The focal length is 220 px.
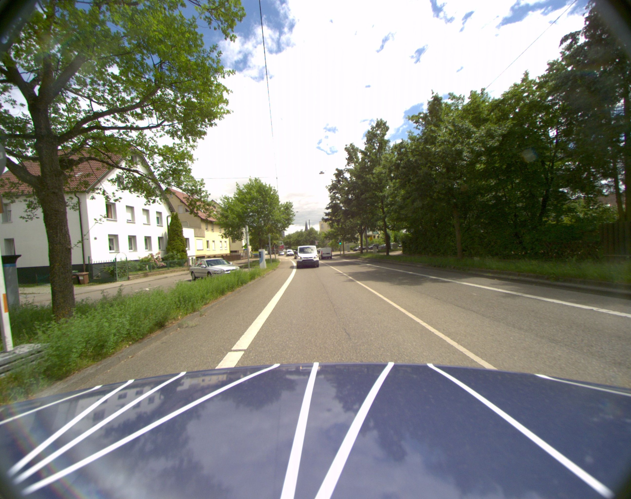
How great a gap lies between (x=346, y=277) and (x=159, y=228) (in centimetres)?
2397

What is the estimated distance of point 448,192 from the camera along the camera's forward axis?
456 inches

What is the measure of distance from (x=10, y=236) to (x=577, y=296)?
35059 mm

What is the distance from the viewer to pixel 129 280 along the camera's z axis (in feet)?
60.0

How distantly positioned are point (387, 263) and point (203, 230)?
2822 cm

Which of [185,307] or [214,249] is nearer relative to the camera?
[185,307]

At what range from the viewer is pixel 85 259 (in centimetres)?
1809

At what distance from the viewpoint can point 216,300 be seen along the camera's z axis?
700 cm

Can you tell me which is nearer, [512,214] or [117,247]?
[512,214]

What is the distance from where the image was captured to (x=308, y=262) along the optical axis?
1906 centimetres

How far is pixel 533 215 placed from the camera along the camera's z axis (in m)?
11.7

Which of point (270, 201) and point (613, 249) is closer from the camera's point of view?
point (613, 249)

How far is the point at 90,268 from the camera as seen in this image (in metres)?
17.7

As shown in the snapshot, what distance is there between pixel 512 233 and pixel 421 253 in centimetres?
1226

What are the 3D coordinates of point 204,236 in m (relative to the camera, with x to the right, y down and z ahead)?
(-17.48, -2.43, 34.37)

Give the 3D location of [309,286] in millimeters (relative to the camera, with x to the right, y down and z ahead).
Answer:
(-343, 1571, 10050)

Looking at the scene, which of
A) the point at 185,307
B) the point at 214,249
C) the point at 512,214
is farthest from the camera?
the point at 214,249

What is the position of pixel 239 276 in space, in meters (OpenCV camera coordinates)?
(-3.40, 1.09, 9.73)

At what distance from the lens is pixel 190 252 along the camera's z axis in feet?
99.8

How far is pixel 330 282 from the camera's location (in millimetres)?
11418

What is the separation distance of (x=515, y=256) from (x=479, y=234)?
3.40m

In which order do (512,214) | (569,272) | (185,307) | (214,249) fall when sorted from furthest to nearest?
(214,249), (512,214), (569,272), (185,307)

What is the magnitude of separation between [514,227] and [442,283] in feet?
24.1
